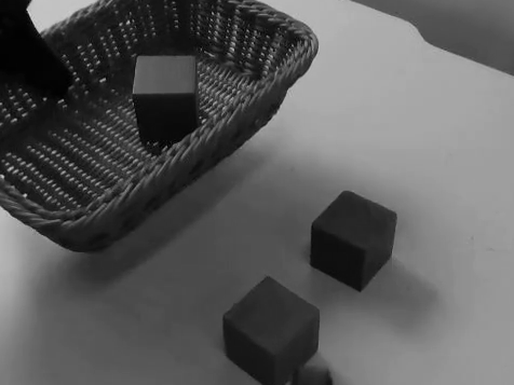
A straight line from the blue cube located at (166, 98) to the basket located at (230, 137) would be 0.062 meters long.
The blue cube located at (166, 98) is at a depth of 0.528 meters.
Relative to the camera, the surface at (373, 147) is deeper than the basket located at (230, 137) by 0.145 meters.
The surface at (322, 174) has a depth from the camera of 0.631 meters.
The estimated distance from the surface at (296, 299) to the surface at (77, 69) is 0.290 meters.
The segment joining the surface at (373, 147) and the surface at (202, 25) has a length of 0.203 meters.
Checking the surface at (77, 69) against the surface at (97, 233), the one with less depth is the surface at (97, 233).
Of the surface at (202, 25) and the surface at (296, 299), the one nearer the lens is the surface at (296, 299).
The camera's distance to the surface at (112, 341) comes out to 0.493 meters.
